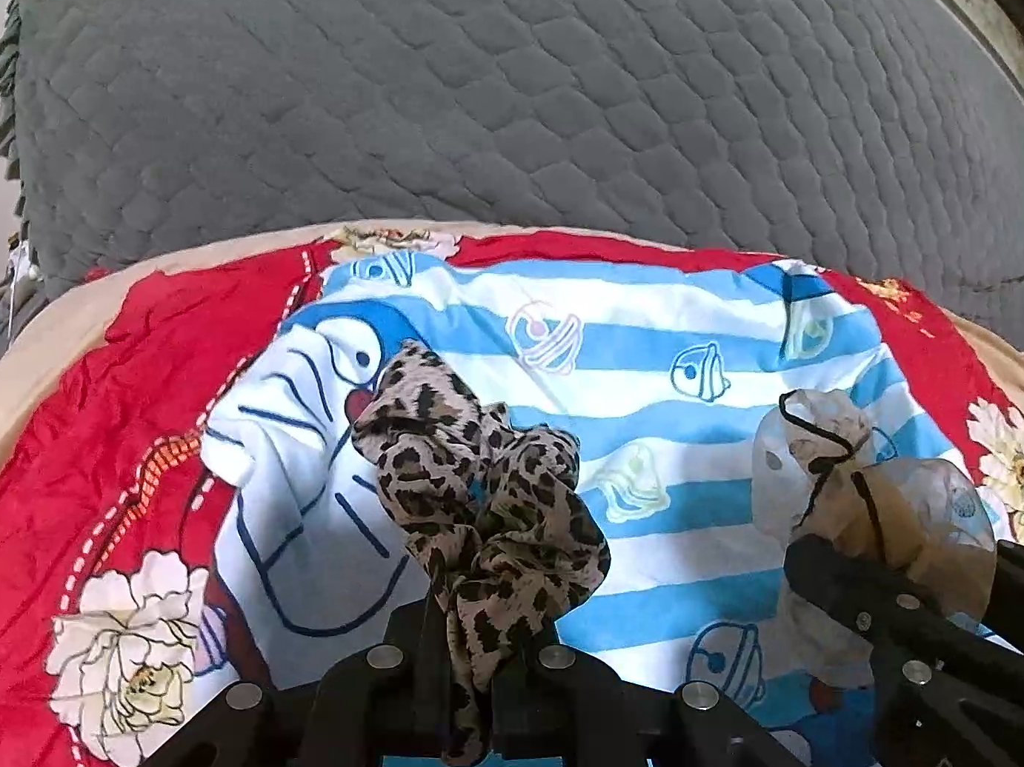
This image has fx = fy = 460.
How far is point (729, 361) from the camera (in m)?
0.213
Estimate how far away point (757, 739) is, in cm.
5.1
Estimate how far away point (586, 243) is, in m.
0.324
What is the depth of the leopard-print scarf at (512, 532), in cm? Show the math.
Physical size: about 3.9 cm
Opposite edges: (416, 559), (589, 511)
Size in the image = sqrt((589 - 416)^2 + (559 - 511)^2) = 180 px
Depth = focal length * physical size / size in the image = 460 * 3.9 / 180 = 10.0 cm
